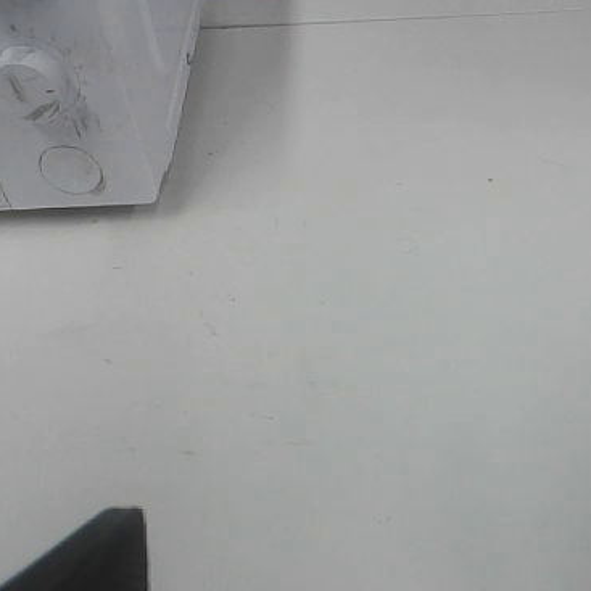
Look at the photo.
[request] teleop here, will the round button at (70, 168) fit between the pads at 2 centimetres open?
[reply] No.
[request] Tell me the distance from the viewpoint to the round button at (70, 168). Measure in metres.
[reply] 0.489 metres.
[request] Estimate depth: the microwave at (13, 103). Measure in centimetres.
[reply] 43.6 centimetres.
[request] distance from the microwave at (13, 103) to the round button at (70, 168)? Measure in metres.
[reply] 0.058 metres.
